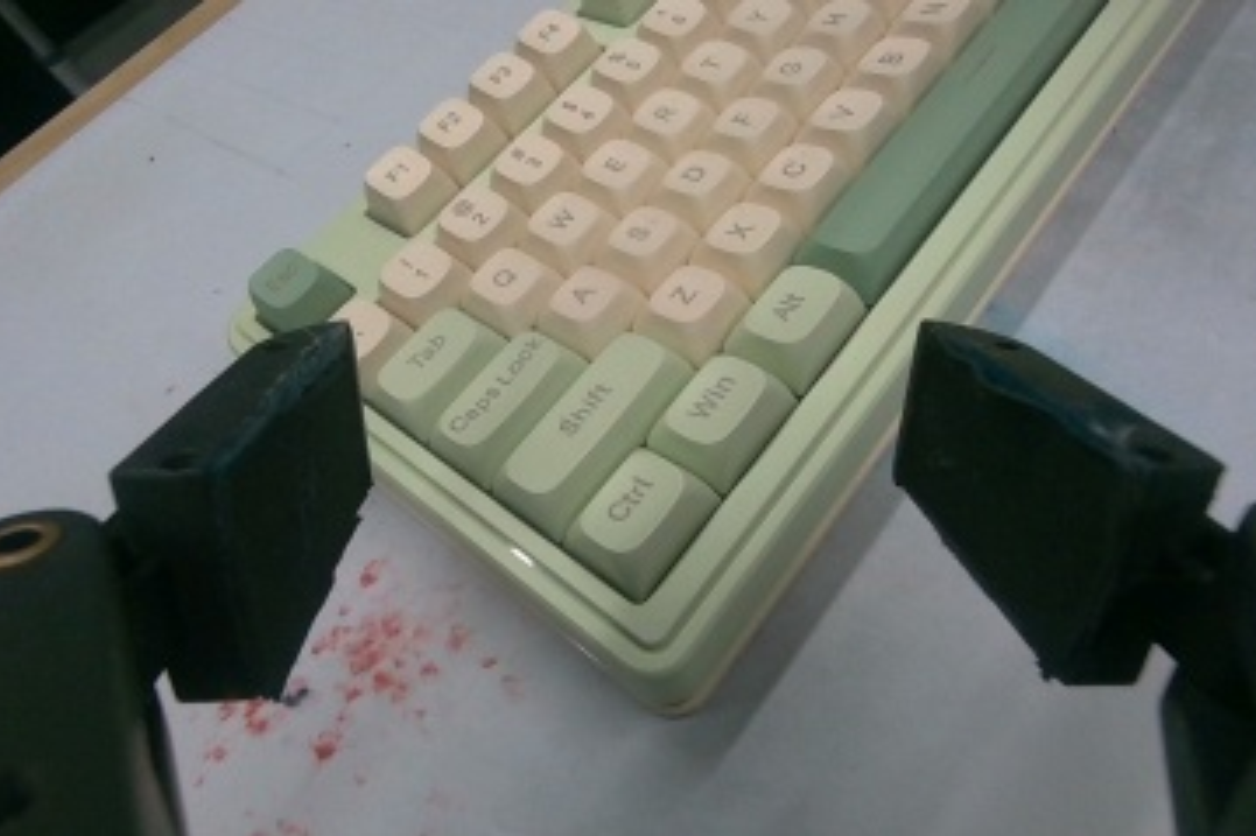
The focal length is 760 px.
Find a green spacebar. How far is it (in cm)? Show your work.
Position in the image: (879, 218)
Edges: (917, 106), (984, 157)
Apparent size = sqrt((984 - 917)**2 + (157 - 106)**2) = 84 px
Real size ~ 1.7 cm
Distance = focal length * real size / apparent size = 760 * 1.7 / 84 = 15.4 cm
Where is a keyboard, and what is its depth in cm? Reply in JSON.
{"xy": [638, 264], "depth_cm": 15.4}
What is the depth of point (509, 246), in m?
0.172
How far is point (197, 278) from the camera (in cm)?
25.6
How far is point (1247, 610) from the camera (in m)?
0.064
